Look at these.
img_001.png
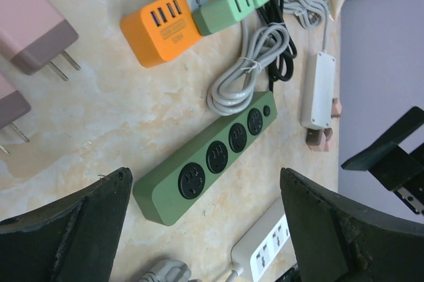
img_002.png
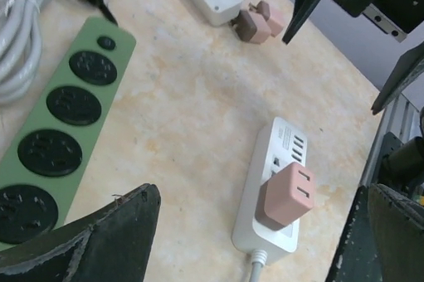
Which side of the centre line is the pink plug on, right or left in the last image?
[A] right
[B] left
A
